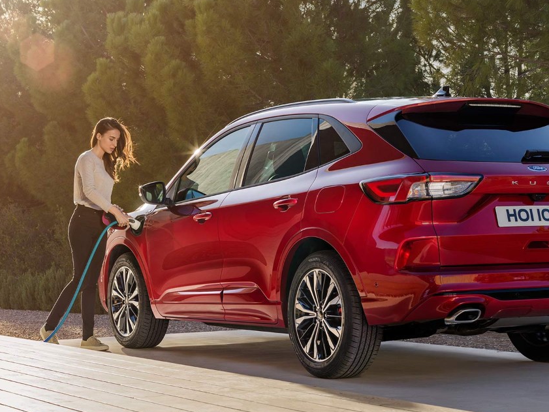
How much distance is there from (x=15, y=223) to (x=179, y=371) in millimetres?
20060

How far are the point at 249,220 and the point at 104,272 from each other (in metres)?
2.56

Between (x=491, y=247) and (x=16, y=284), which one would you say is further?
(x=16, y=284)

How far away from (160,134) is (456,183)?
666 inches

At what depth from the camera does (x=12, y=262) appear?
24.8 m

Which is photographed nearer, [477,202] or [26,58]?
[477,202]

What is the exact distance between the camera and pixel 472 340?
11371 millimetres

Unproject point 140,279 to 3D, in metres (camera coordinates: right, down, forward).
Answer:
(-1.10, 0.61, 8.30)

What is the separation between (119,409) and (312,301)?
1.95 meters

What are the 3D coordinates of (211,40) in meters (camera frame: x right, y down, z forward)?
(-1.23, -3.26, 19.80)

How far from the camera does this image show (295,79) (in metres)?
19.3

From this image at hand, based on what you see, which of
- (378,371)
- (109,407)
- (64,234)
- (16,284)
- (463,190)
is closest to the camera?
(109,407)

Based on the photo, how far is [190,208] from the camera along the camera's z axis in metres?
7.64

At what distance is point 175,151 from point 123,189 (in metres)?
1.40

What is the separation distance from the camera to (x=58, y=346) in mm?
6851

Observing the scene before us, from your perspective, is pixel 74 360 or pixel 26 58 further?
pixel 26 58

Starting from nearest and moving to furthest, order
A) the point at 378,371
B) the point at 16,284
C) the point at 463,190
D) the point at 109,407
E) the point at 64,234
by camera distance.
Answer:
1. the point at 109,407
2. the point at 463,190
3. the point at 378,371
4. the point at 16,284
5. the point at 64,234

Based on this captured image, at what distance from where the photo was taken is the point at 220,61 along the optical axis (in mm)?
19776

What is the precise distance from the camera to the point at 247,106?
20.1 metres

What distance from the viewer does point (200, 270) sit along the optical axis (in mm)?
7406

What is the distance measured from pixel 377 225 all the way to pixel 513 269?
2.59 feet

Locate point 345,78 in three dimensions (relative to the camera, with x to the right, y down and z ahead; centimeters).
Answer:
(138, -250, 1980)

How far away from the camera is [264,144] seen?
712 cm
